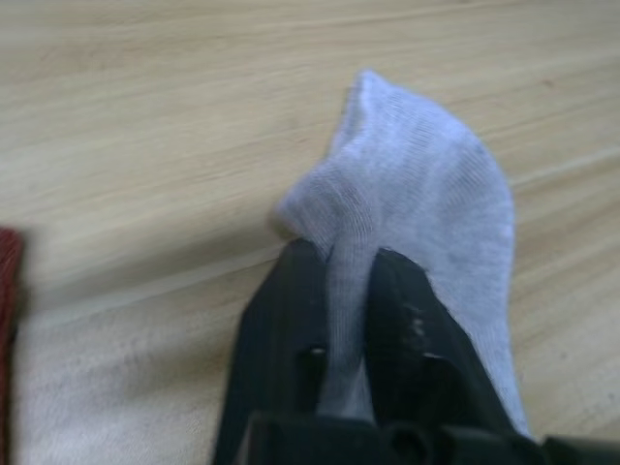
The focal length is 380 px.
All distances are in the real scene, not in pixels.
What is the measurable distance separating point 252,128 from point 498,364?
10.3 cm

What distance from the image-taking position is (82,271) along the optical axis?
0.102 metres

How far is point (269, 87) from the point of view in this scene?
132 mm

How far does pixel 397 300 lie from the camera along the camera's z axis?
73 mm

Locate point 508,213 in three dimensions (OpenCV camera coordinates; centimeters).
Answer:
(6.1, -0.7, 11.6)

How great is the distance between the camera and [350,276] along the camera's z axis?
86 millimetres

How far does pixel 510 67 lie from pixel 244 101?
4.61 inches

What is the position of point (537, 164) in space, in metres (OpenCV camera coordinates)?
(0.088, -0.027, 0.144)

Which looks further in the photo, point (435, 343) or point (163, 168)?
point (163, 168)

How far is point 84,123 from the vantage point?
0.117m

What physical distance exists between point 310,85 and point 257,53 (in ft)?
0.075

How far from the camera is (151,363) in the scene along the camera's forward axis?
0.097 meters

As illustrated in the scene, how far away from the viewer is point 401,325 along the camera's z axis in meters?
0.069

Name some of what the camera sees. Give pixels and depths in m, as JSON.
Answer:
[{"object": "grey sock", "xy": [418, 184], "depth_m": 0.114}]

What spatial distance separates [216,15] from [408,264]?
0.390ft

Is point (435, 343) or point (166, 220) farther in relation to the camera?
point (166, 220)

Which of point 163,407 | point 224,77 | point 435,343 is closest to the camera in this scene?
point 435,343

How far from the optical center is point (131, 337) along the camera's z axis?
9.8 cm
